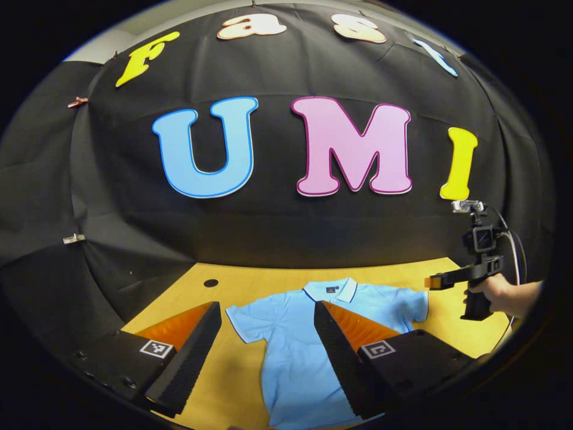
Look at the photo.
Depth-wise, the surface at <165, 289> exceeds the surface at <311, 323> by 226 mm.
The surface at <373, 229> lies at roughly 566 mm from the camera.
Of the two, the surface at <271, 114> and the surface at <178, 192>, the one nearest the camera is the surface at <271, 114>.
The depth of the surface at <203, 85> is 406 mm.
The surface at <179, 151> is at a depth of 467 mm.
